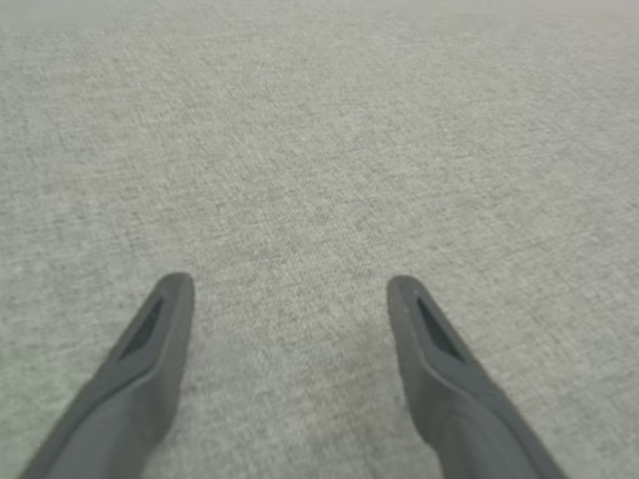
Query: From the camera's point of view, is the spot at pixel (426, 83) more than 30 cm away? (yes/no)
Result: no
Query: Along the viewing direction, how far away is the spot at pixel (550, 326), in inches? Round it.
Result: 5 in
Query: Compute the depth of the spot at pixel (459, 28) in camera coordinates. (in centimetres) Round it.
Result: 26 cm
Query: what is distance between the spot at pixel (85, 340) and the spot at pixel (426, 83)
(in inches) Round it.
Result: 6 in
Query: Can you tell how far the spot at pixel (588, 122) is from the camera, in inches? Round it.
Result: 8 in
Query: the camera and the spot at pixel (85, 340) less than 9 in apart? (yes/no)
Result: yes
